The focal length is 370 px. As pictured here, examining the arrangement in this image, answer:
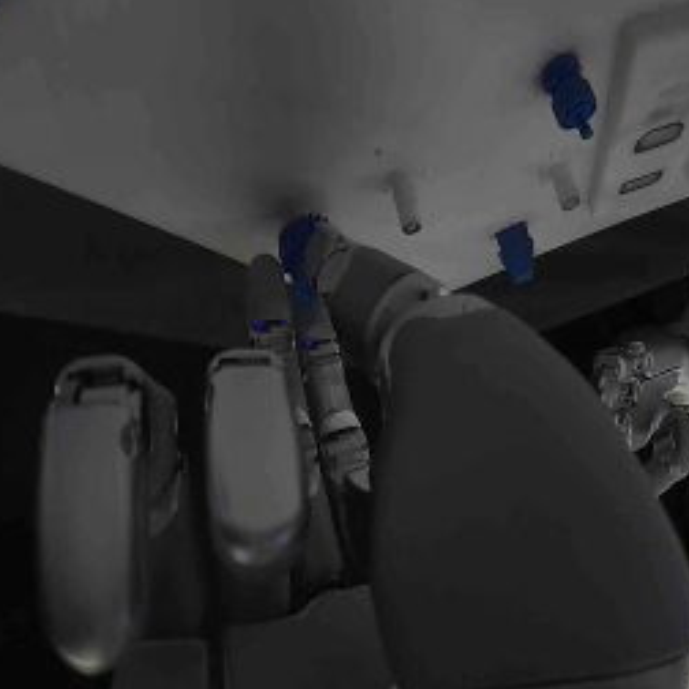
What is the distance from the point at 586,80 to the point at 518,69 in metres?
0.024

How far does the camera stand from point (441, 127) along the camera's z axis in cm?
11.6

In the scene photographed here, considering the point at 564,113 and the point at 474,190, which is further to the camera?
the point at 474,190

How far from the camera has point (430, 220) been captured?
0.176 m

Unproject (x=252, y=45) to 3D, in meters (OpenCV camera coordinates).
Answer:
(-0.024, -0.057, 0.078)

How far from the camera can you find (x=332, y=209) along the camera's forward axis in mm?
149

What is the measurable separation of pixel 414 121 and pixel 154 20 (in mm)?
81

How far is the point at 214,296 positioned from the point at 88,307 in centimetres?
6.5

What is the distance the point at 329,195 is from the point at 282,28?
0.220 ft

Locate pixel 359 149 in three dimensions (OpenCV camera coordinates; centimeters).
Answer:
(0.4, -5.3, 11.9)

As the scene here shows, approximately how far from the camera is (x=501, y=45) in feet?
0.284

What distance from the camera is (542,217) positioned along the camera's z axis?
19.2 centimetres

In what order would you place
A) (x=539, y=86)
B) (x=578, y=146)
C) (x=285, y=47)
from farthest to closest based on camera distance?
(x=578, y=146) → (x=539, y=86) → (x=285, y=47)

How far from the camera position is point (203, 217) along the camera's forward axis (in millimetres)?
131

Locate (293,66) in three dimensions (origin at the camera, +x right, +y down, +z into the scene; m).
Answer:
(-0.015, -0.057, 0.086)

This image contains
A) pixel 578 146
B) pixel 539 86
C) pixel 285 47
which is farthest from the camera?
pixel 578 146

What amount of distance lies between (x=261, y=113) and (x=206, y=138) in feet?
0.057

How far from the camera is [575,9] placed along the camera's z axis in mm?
73

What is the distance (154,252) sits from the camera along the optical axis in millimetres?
142

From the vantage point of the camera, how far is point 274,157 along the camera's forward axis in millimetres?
114

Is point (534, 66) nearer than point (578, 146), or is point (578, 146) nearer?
point (534, 66)
